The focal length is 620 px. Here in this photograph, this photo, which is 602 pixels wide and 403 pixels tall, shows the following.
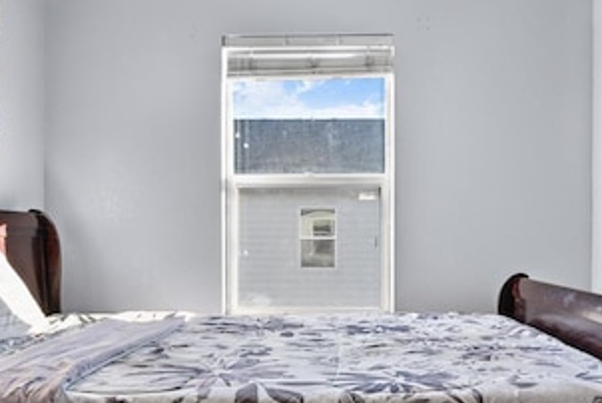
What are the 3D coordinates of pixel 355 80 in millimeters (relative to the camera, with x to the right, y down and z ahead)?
(309, -660, 3480)

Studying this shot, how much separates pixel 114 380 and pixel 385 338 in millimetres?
983

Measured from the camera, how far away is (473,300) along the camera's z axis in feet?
11.0

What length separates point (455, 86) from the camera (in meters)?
3.43

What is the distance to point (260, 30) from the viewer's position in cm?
346

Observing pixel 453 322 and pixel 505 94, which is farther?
pixel 505 94

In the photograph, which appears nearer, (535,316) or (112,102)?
(535,316)

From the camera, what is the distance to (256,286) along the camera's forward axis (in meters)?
3.49

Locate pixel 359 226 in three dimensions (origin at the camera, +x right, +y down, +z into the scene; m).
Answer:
(0.34, 0.15, 3.49)

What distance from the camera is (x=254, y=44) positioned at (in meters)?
3.46

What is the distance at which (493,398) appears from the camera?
1.28 m

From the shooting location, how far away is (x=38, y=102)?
3.39 meters

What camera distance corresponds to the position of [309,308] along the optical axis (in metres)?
3.48

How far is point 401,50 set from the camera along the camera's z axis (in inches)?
135

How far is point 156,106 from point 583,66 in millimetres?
2349

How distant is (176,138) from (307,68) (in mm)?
822

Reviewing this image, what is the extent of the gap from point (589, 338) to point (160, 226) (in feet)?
7.59

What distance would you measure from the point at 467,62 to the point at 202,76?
146 cm

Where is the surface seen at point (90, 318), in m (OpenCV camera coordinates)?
(-0.91, 0.51, 2.66)

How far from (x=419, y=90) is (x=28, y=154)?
6.92ft

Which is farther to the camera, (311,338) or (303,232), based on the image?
(303,232)
